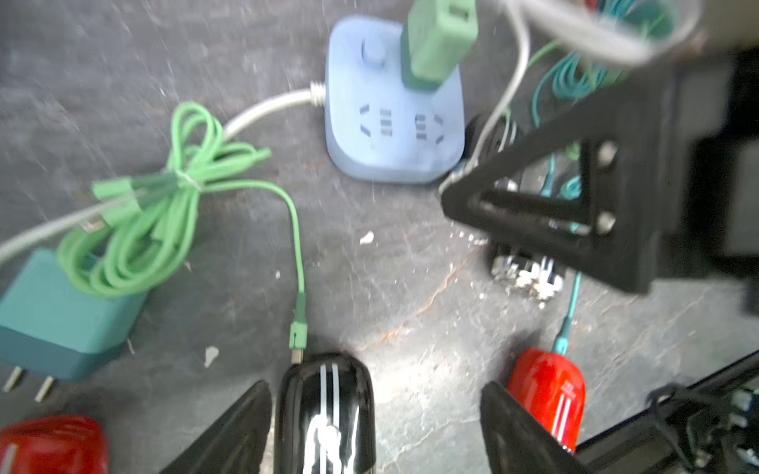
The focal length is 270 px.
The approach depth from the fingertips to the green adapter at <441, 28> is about 11 centimeters.
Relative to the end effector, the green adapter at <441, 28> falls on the right.
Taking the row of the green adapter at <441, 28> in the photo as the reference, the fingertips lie below it.
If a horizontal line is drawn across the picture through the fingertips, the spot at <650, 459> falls below it.
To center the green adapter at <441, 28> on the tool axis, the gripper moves 3 centimeters right and 12 centimeters up.
